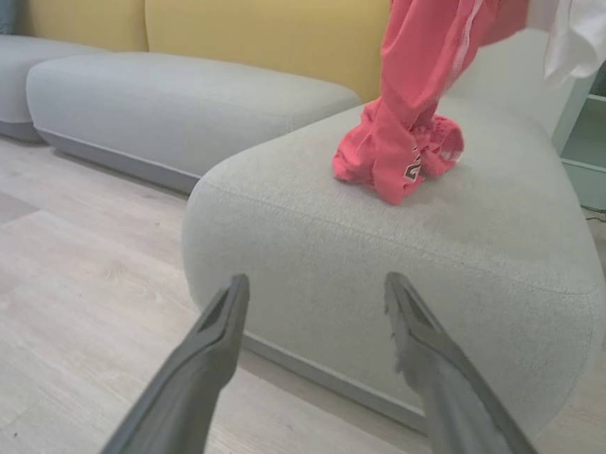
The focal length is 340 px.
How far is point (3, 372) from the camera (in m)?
0.58
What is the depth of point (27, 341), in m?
0.64
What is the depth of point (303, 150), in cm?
56.2
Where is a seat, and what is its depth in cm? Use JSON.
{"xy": [441, 240], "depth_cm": 39.7}
